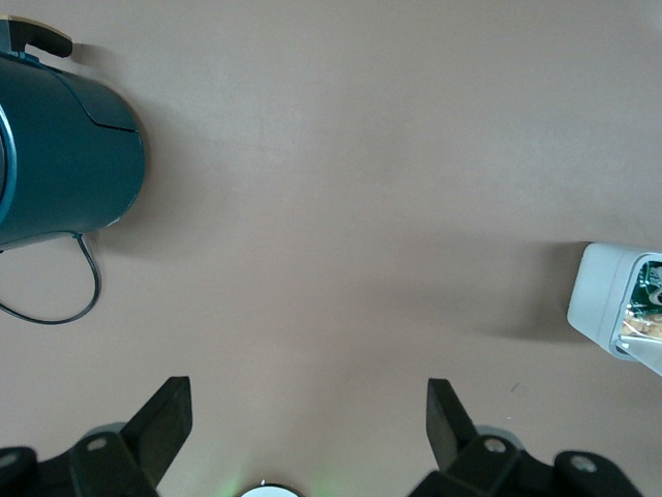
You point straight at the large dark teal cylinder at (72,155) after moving 11.0 inches left and 5.7 inches up.
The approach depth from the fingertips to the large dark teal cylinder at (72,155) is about 11.4 inches.
